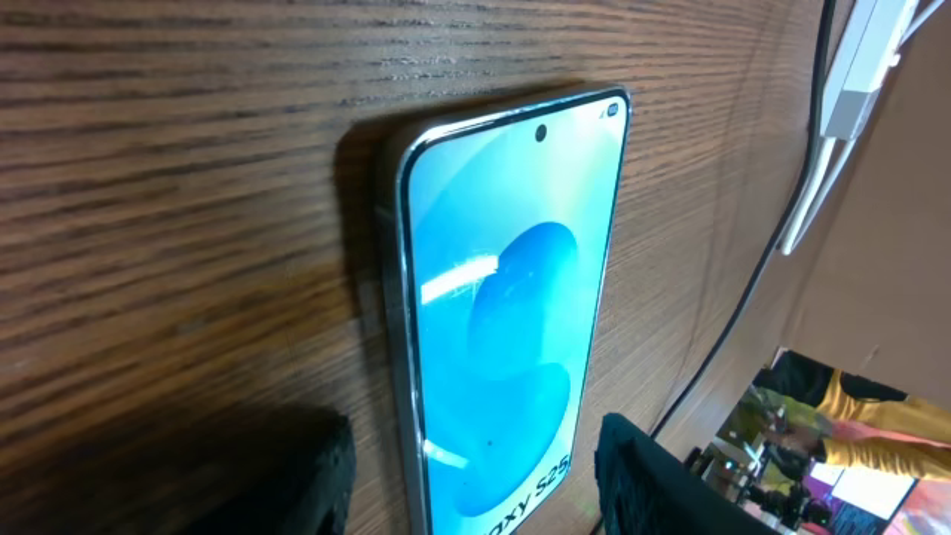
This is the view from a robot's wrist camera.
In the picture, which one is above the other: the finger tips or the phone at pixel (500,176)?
The phone at pixel (500,176) appears above the finger tips in the picture.
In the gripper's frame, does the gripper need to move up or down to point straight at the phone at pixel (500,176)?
It's up.
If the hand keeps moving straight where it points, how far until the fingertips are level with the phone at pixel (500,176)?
0.6 in more.
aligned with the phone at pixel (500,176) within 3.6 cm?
No
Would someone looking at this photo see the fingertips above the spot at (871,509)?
Yes.
